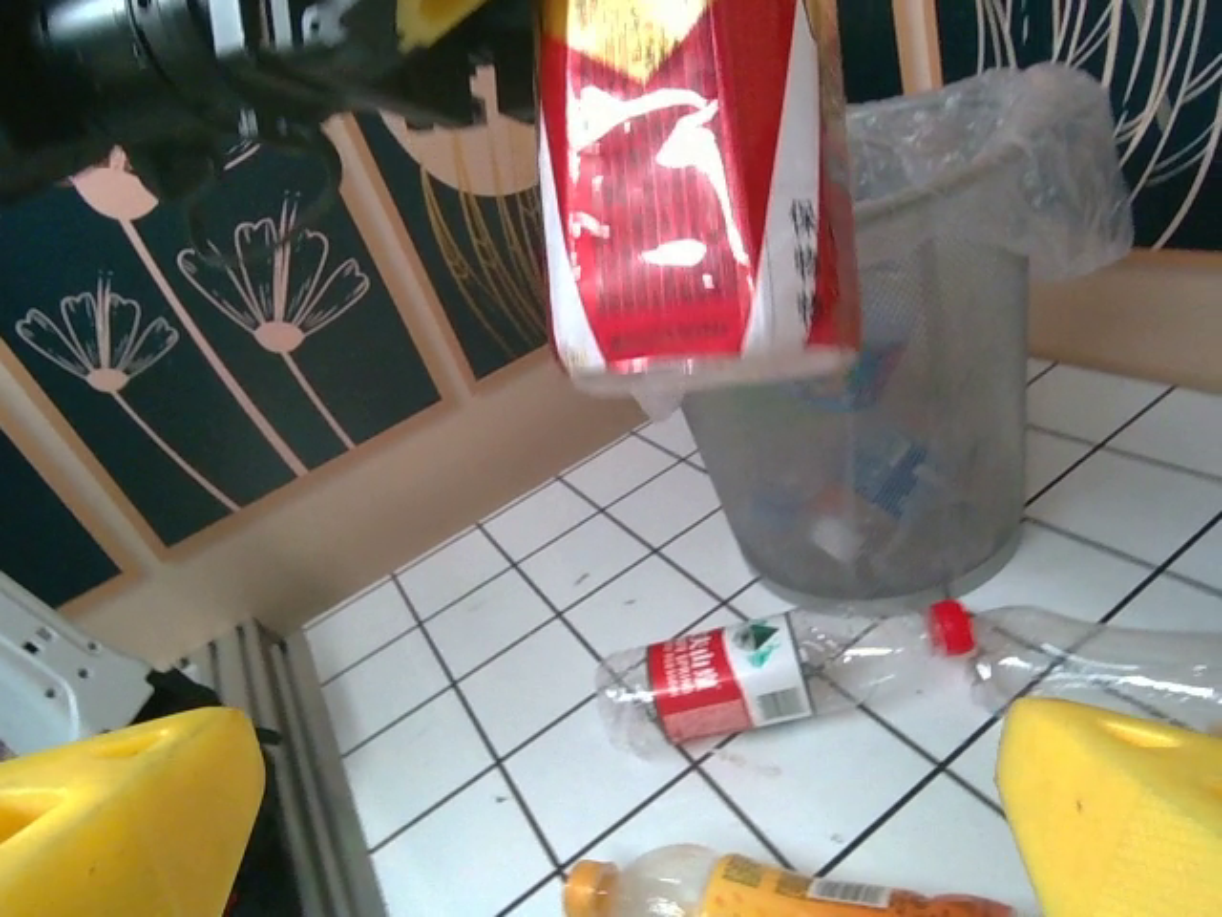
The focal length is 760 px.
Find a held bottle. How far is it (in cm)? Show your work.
Position in the image: (686, 193)
Opposite edges: (542, 213), (847, 189)
Span in pixels = √((847 − 542)² + (213 − 189)²) = 306 px
True span ≈ 6.5 cm
Distance = focal length × true span ÷ span in pixels = 760 × 6.5 ÷ 306 = 16.1 cm
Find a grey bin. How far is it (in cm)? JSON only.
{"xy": [917, 384], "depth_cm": 41.5}
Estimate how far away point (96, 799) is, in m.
0.068
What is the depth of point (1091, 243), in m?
0.381
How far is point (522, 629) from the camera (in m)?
0.628
